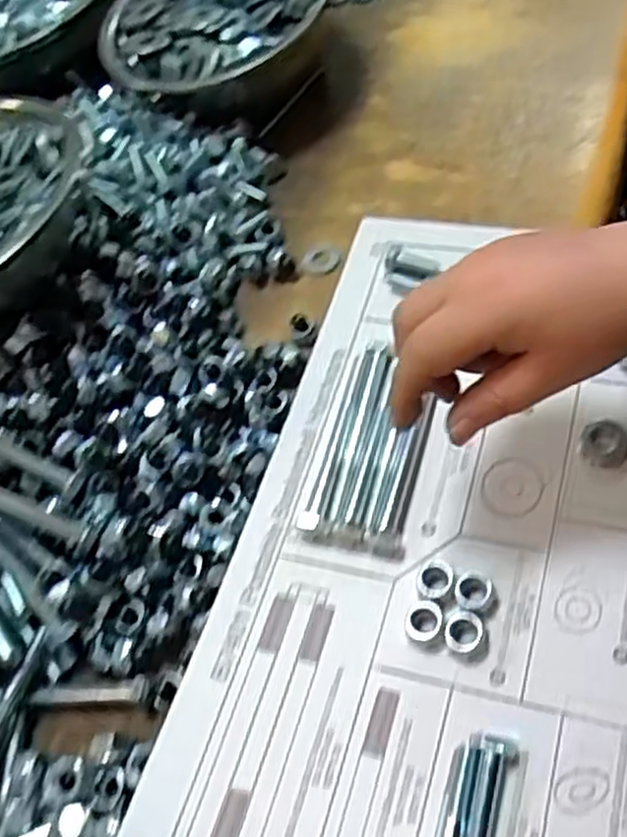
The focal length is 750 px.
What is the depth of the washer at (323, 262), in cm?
48.9
